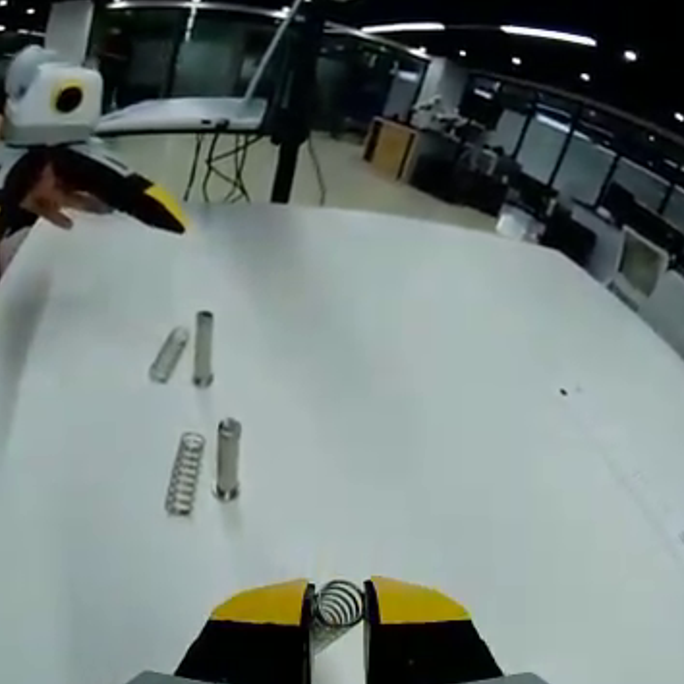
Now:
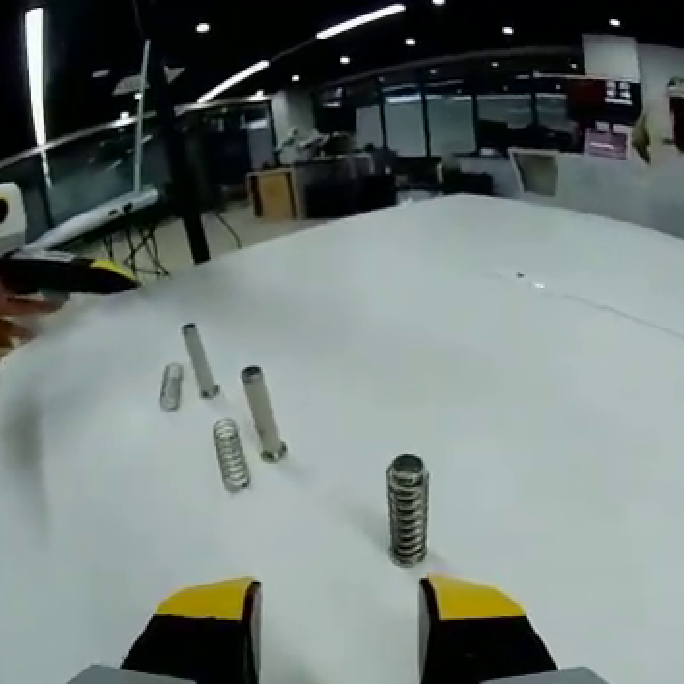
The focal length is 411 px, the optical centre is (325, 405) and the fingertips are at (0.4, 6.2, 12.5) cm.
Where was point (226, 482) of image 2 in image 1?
[169, 500]
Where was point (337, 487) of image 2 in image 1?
[268, 553]
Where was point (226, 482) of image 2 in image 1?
[169, 500]
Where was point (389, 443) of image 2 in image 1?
[337, 536]
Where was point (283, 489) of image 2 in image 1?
[218, 534]
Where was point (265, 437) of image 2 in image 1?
[223, 474]
